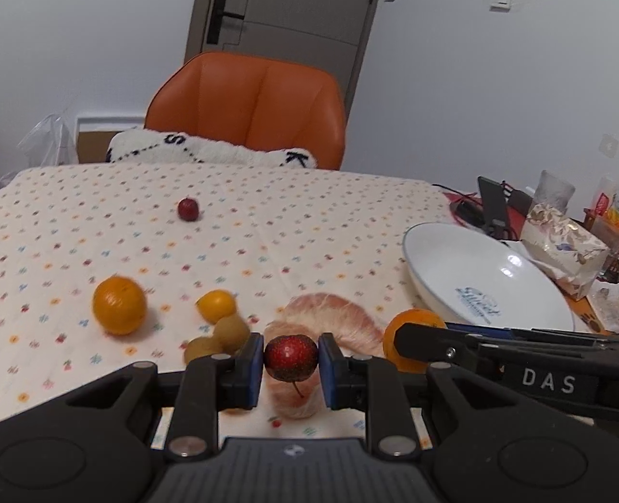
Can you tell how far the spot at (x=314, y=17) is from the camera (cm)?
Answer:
~145.2 cm.
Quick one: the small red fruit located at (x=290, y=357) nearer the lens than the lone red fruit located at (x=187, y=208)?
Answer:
Yes.
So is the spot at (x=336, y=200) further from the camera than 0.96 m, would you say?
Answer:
No.
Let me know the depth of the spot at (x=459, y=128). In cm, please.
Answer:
~115.1 cm.
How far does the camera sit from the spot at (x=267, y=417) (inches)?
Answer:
~7.5 in.
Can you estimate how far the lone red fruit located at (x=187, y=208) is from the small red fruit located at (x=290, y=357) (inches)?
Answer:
~10.0 in.
